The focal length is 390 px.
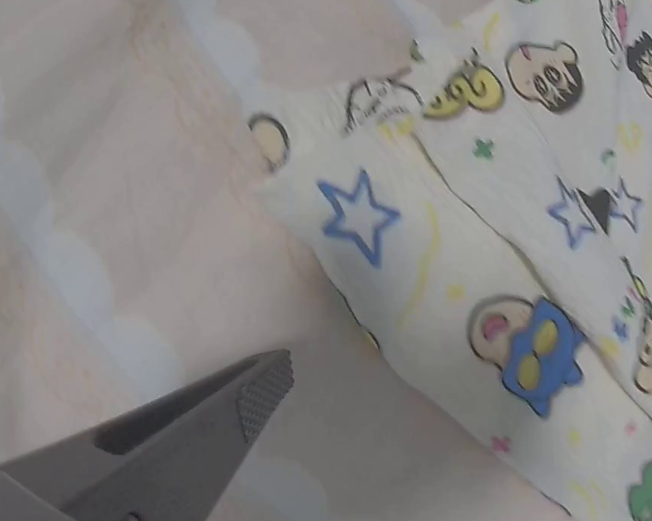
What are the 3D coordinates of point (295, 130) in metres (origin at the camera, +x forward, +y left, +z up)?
(0.126, 0.011, 0.041)

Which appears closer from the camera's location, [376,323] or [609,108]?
[376,323]

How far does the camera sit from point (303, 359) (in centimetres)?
12.3

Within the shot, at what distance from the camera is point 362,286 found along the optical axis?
0.123m

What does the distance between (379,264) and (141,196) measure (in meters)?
0.073

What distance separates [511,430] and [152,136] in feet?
0.516

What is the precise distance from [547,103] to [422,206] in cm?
8.5

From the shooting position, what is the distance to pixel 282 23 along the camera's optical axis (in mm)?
129

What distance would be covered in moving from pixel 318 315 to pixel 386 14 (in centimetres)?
11.8

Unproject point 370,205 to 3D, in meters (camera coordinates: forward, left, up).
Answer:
(0.123, -0.013, 0.017)

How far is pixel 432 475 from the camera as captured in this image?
12.9cm

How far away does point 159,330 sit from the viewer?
4.54 inches

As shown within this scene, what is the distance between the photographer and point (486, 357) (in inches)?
5.22

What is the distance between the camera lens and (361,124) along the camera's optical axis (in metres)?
0.128

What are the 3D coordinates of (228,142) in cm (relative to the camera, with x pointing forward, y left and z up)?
(12.5, 3.2, 3.6)

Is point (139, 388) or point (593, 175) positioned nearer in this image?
point (139, 388)

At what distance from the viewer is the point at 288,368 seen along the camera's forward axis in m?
0.111

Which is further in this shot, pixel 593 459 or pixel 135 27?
pixel 593 459

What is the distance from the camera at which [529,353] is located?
0.445 feet

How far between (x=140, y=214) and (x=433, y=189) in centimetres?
9.2

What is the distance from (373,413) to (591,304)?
8.7 centimetres
